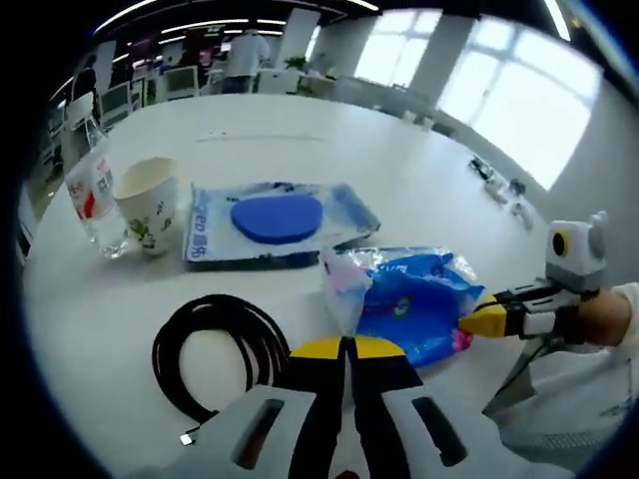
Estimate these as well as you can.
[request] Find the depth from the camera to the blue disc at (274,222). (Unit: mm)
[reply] Approx. 221 millimetres
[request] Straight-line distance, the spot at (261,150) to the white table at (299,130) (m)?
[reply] Approx. 0.167 metres
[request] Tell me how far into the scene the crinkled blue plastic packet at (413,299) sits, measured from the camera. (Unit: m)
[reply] Approx. 0.144 metres
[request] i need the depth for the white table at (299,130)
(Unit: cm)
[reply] Approx. 46.5 centimetres
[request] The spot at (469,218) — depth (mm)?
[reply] Approx. 415 millimetres
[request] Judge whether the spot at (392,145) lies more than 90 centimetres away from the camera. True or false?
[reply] False
